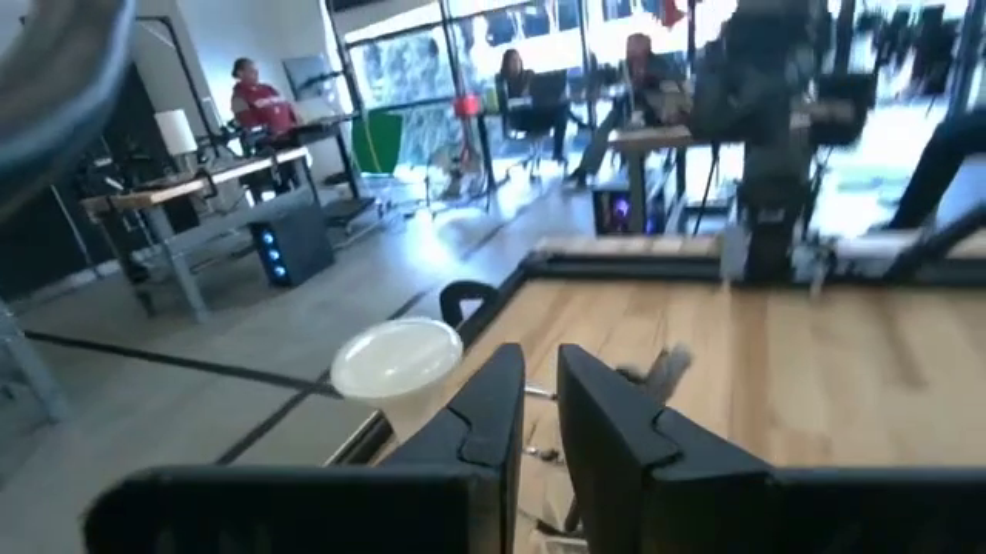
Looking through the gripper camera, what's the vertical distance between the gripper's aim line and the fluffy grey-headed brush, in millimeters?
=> down: 138 millimeters
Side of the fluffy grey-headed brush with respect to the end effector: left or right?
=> right
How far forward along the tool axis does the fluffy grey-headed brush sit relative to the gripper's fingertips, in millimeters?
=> 220 millimeters
